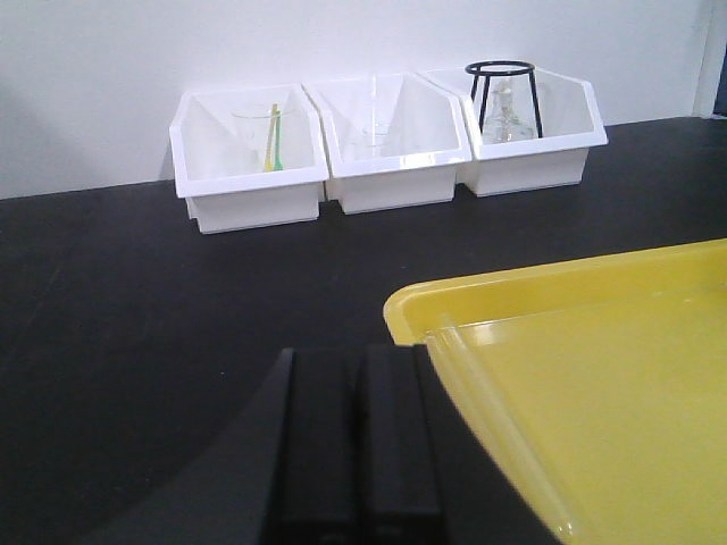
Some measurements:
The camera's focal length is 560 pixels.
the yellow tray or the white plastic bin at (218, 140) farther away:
white plastic bin
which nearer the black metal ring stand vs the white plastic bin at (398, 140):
black metal ring stand
